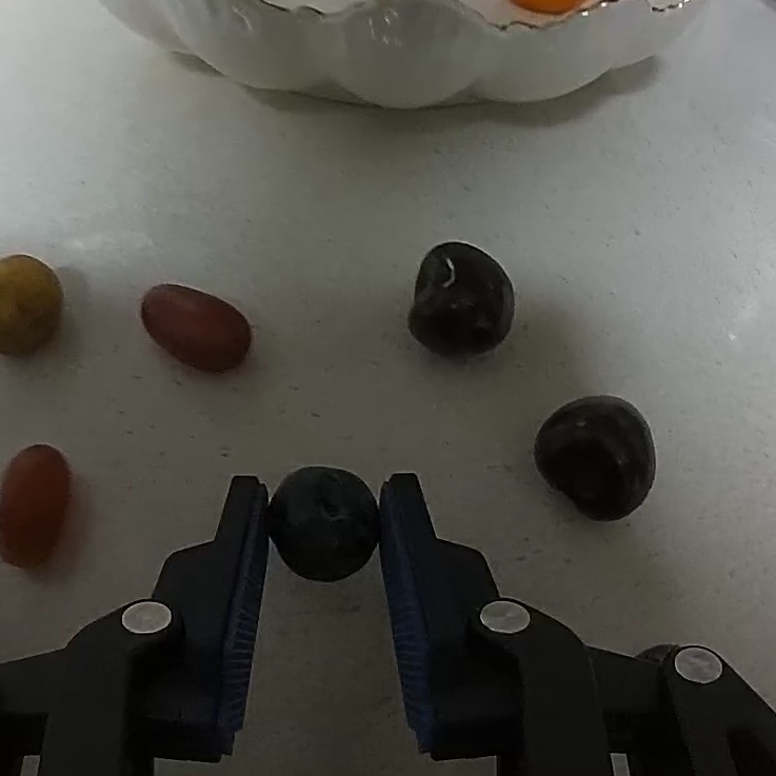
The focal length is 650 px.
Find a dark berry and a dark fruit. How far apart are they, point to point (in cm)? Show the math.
Dark berry: pixel (462, 292), depth ~ 15.7 cm
Dark fruit: pixel (322, 515), depth ~ 11.5 cm
Offset in the image plane ~ 5.5 cm
Depth offset = 15.7 - 11.5 = 4.2 cm
Total distance = sqrt(offset in the image plane**2 + depth offset**2) = sqrt(5.5**2 + 4.2**2) = 6.9 cm
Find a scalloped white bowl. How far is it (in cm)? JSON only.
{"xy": [375, 1], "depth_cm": 15.1}
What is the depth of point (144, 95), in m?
0.25
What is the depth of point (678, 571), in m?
0.13
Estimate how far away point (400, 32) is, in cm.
16.3
